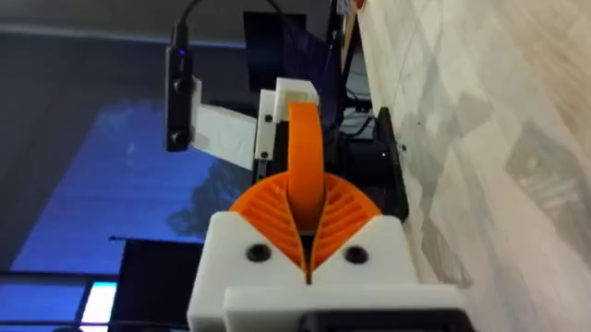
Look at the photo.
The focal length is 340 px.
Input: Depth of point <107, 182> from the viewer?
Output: 103.1 inches
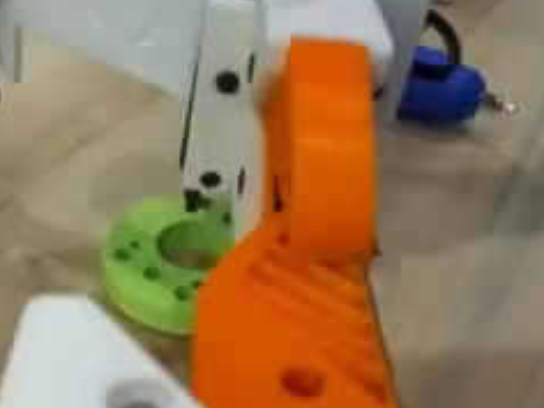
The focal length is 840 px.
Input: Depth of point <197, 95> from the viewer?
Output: 10.8 inches
